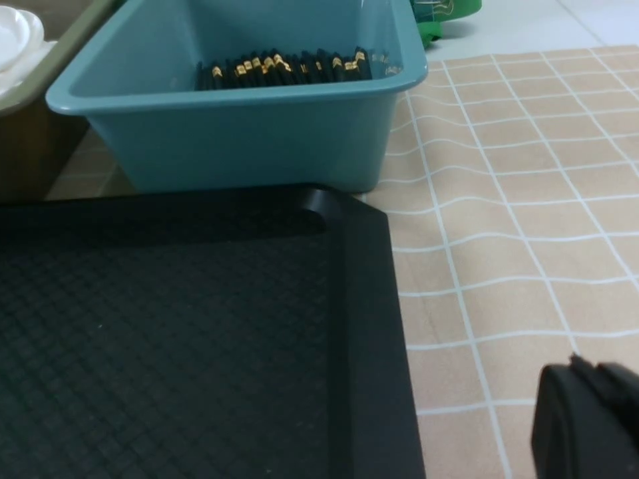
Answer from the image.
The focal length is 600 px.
How far is the brown table near (554,233) located from the blue box near (240,134) in centimeters? Just the number.
20.2
I wonder if the brown table near (554,233) is further away from the camera than point (61,444). Yes or no?
Yes
Has the blue box near (240,134) got more than 21cm of space between it and the camera? Yes or no?
Yes
Find the distance between point (143,80) and point (361,118). (in centimeters) Just the number.
20.1
In this picture, how far from the camera is point (143,80) in centimeters? Just the number.
47.7
Is point (60,405) nearer to the point the photo was taken from than point (411,82)? Yes or no?
Yes
What's the depth to point (365,458) in centimeters? Just the number.
22.4
i need the depth for point (361,118)
(in centimeters) Just the number.
36.5
